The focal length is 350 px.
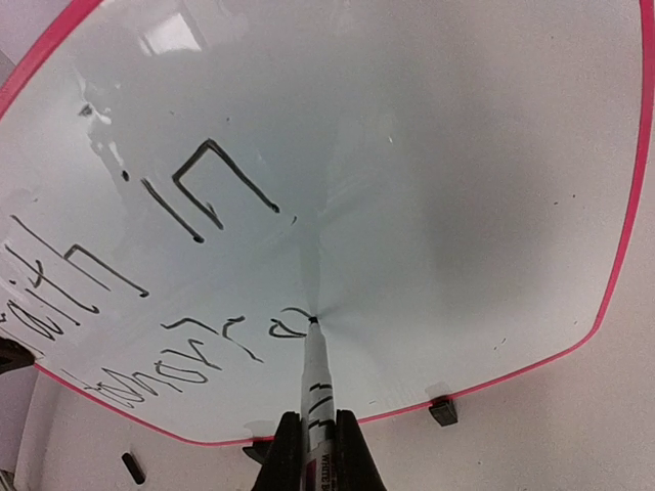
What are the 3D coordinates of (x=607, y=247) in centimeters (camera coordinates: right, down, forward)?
(13.6, -0.1, 12.9)

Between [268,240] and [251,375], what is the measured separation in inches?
3.96

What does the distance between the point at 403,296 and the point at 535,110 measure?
0.086 m

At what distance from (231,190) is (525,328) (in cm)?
17.0

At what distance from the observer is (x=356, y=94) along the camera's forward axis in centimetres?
8.2

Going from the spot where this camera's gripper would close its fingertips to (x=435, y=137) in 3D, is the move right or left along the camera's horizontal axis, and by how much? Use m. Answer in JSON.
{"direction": "right", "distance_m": 0.030}

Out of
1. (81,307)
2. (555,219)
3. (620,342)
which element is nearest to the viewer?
(555,219)

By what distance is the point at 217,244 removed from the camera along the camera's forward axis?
0.114 m

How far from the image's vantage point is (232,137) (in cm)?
8.8

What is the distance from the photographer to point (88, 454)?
36.2 cm

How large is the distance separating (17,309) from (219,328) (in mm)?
115

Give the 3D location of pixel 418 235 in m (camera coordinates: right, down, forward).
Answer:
(0.034, -0.004, 0.117)

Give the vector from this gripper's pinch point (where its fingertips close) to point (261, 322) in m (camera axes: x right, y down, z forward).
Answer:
(-0.027, -0.020, 0.053)

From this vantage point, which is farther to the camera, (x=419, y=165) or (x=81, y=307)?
(x=81, y=307)

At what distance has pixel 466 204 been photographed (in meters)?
0.108

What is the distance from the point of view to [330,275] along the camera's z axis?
0.128 m

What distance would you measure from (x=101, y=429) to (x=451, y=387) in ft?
1.454

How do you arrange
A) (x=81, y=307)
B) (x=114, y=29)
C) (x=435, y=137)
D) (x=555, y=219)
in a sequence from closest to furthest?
(x=114, y=29)
(x=435, y=137)
(x=555, y=219)
(x=81, y=307)

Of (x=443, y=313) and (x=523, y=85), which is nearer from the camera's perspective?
(x=523, y=85)

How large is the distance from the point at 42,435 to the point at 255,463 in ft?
1.548

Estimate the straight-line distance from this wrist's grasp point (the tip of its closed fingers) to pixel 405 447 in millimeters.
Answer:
187

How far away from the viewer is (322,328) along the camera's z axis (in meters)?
0.153

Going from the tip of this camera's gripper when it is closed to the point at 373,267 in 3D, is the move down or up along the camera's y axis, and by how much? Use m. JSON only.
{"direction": "up", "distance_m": 0.044}

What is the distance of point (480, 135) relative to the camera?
3.57 inches

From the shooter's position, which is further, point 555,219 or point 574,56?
point 555,219

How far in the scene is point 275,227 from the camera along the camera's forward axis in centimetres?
11.1

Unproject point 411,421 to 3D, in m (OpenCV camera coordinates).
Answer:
(0.072, 0.135, 0.245)
